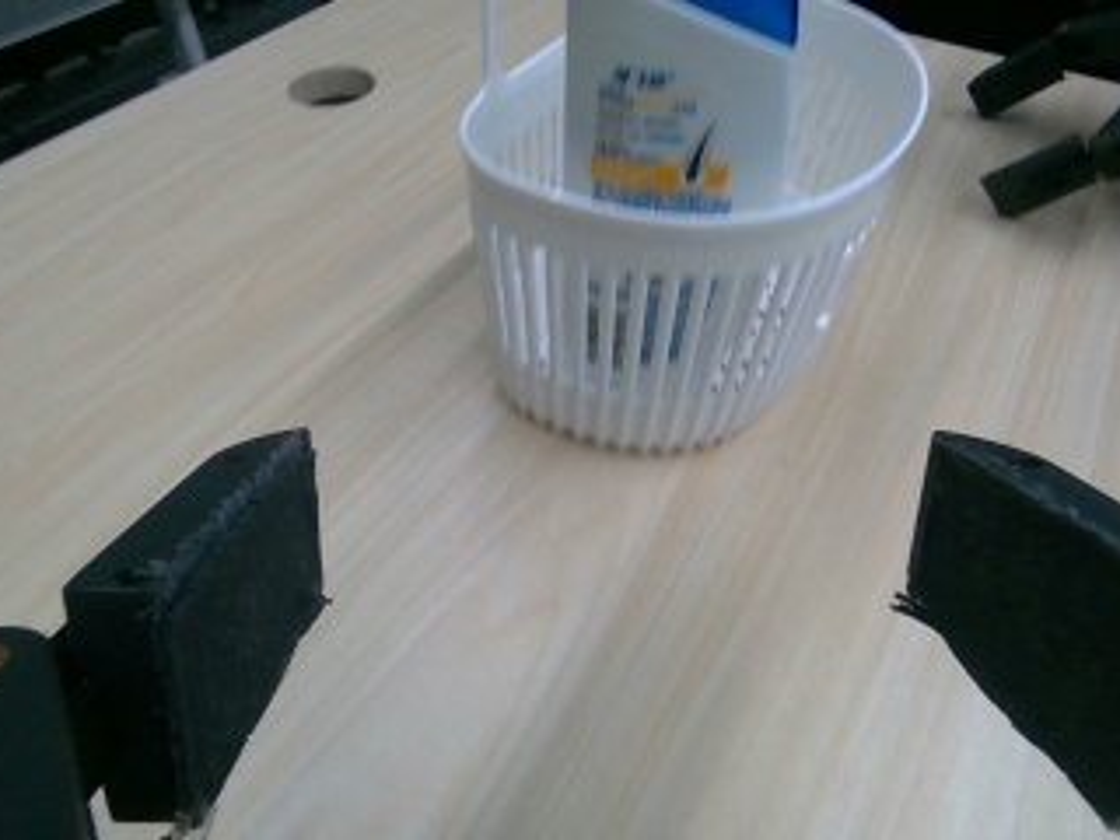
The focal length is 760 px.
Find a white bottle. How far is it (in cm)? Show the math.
Position in the image: (684, 106)
Opposite edges: (565, 106), (789, 106)
Span in the image = 789 − 565 = 224 px
Real span ≈ 5.4 cm
Distance = focal length × real span ÷ span in the image = 760 × 5.4 ÷ 224 = 18.3 cm
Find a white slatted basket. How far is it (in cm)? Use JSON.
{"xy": [684, 330], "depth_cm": 21.3}
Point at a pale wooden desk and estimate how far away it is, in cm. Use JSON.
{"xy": [68, 316], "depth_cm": 30.7}
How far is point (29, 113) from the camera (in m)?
1.674
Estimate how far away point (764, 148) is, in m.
0.188
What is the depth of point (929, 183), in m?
0.371
